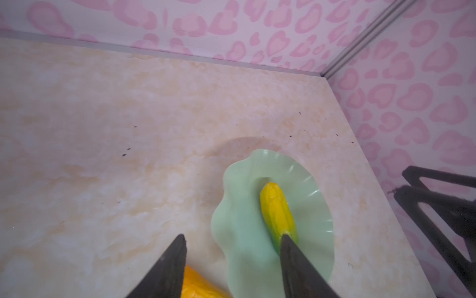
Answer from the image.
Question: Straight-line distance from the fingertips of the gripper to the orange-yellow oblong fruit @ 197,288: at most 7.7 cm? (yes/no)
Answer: No.

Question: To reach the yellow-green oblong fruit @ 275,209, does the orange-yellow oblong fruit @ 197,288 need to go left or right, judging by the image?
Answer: right

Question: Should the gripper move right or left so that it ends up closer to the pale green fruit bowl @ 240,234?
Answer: right

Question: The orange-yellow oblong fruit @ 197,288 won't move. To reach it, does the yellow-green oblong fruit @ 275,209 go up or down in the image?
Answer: down

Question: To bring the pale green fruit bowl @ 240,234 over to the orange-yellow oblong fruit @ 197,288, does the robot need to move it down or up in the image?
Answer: down

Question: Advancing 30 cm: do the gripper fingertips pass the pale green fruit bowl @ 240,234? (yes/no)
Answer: Yes.

